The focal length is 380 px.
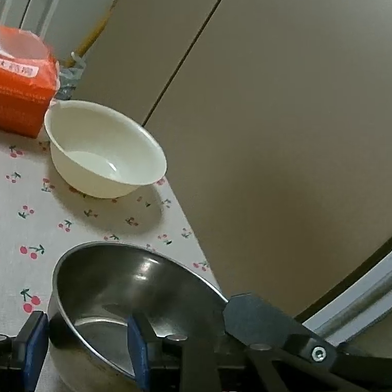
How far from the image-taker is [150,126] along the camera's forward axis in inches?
28.02

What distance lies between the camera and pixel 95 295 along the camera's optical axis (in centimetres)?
16.4

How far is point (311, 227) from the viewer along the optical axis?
1.450ft

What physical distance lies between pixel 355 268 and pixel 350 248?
0.02m

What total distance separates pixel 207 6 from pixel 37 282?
0.57 m

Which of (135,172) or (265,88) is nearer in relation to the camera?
(135,172)

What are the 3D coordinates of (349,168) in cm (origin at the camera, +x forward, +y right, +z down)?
(40.7, 17.7, -3.3)

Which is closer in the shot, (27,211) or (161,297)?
(161,297)

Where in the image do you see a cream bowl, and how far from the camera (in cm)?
[108, 150], 32.3 cm

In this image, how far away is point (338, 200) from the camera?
1.366ft

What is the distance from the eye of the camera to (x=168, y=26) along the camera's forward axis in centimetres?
68.8

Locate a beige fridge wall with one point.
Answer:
[321,84]

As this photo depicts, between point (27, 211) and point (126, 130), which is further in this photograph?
point (126, 130)

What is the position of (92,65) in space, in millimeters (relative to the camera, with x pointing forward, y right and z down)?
(906, -249, -340)

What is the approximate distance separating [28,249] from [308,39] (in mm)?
429

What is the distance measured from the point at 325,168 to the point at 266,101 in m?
0.14

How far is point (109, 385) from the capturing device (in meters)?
0.11

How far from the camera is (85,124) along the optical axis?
0.30 metres

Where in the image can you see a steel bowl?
(136, 304)

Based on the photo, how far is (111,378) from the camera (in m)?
0.11
